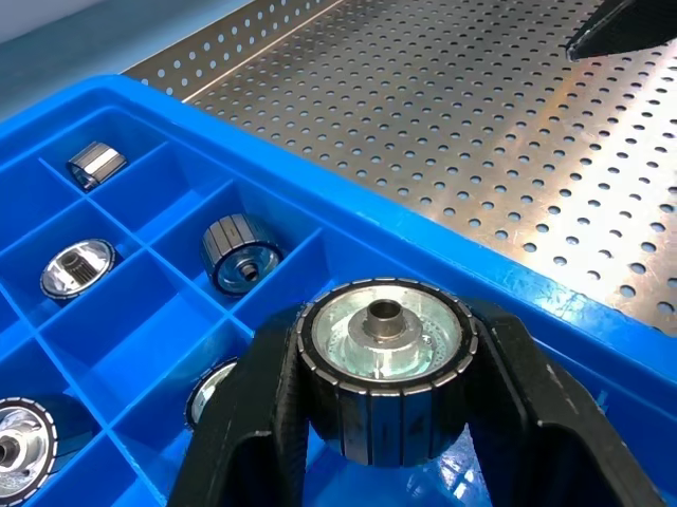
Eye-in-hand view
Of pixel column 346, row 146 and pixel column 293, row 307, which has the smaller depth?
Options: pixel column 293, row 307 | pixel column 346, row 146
pixel column 293, row 307
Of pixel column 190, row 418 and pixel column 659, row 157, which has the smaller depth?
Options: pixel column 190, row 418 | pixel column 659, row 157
pixel column 190, row 418
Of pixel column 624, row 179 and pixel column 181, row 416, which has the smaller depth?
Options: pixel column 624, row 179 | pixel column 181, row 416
pixel column 181, row 416
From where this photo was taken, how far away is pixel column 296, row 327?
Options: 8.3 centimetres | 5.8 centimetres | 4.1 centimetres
8.3 centimetres
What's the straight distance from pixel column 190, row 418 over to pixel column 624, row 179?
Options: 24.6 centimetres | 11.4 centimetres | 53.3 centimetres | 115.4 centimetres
24.6 centimetres
